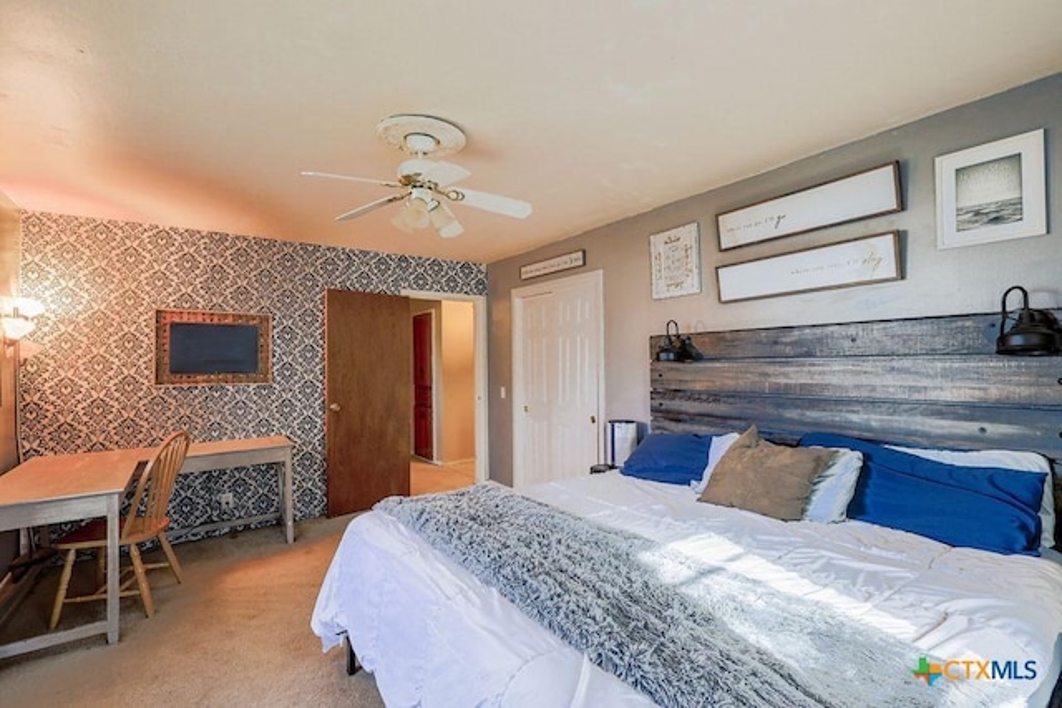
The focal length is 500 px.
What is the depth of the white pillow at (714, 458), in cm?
277.0
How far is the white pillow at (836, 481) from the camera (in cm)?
213.3
